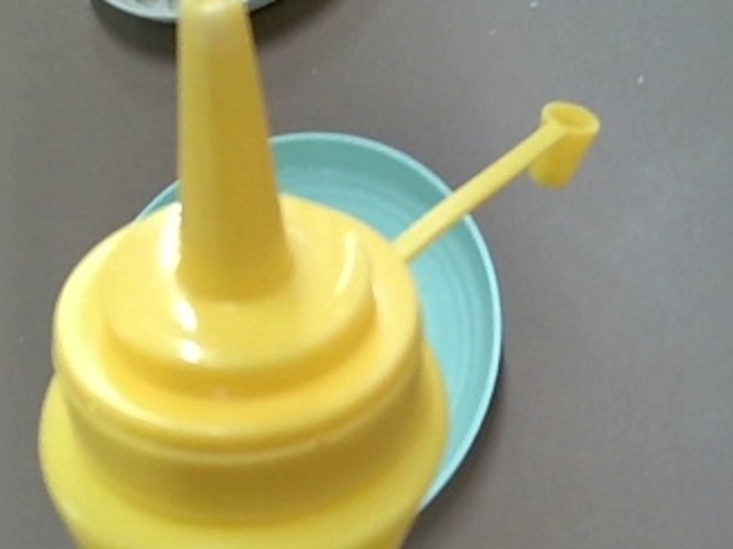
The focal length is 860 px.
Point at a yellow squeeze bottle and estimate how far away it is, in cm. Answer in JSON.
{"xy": [244, 423], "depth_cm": 7.6}
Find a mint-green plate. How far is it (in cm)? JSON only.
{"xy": [362, 178], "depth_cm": 39.5}
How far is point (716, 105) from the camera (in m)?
0.369
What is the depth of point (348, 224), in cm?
9.0
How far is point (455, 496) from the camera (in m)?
0.350
